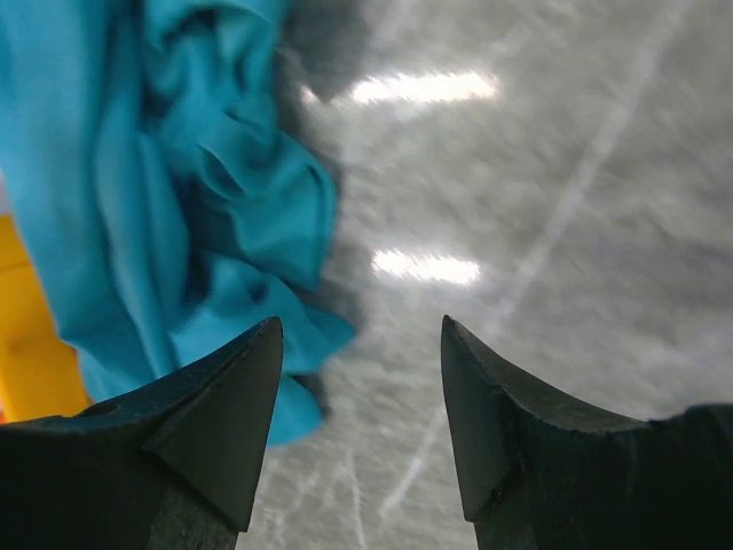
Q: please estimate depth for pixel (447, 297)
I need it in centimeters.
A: 22.1 cm
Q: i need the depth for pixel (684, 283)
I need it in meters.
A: 0.177 m
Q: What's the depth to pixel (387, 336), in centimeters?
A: 24.2 cm
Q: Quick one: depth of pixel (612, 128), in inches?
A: 6.8 in
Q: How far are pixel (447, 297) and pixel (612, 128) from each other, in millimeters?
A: 101 mm
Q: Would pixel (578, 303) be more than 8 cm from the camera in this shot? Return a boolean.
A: True
